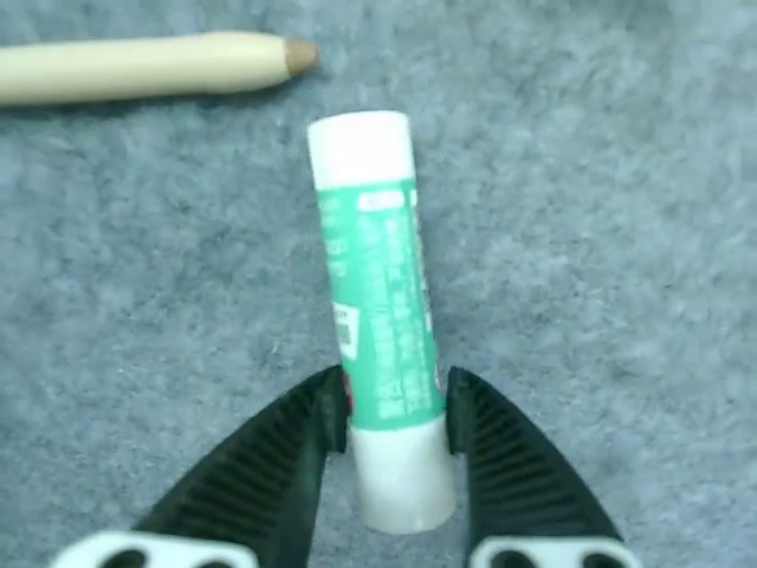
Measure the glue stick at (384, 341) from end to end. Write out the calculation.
Actual size ≈ 8.9 cm
Opposite edges: (356, 112), (409, 532)
Apparent size = √((409 − 356)² + (532 − 112)²) = 423 px
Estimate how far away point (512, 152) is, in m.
0.117
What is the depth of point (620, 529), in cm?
16.5
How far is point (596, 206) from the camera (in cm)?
12.2
